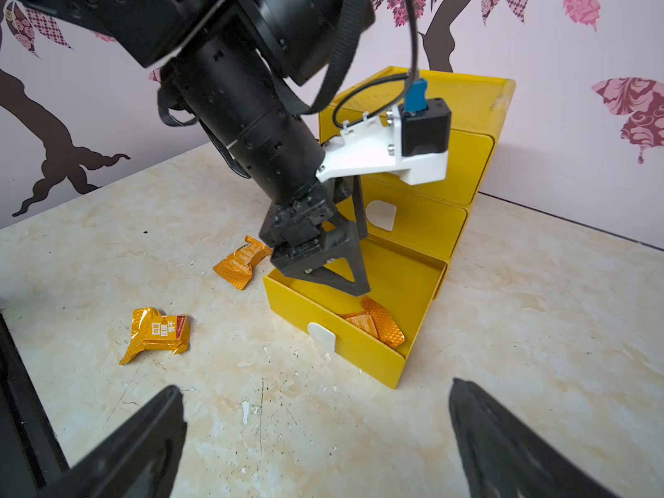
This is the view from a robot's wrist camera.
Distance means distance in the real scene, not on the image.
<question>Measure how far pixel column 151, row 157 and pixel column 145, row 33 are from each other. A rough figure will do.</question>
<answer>73 cm</answer>
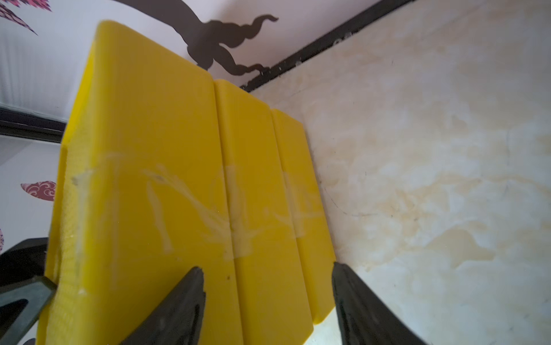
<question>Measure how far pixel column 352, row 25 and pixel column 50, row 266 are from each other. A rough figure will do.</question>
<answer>42 cm</answer>
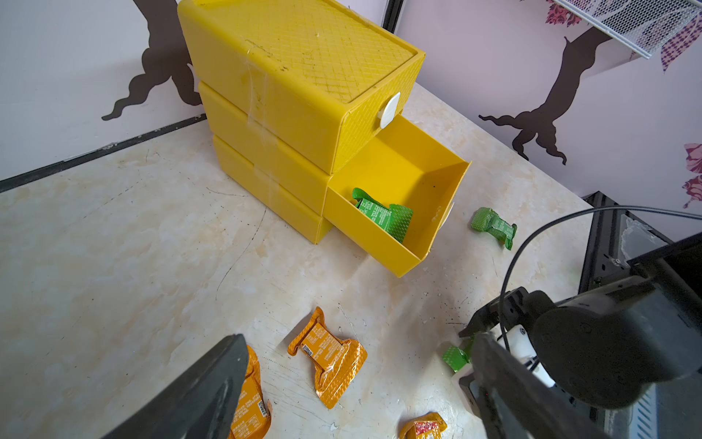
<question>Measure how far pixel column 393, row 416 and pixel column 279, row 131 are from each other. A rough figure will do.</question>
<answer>33 cm</answer>
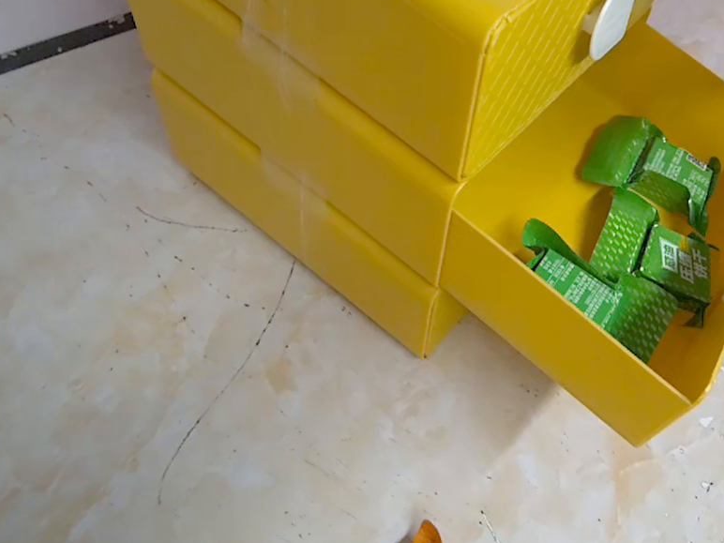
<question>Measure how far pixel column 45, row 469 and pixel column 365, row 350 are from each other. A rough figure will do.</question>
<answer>16 cm</answer>
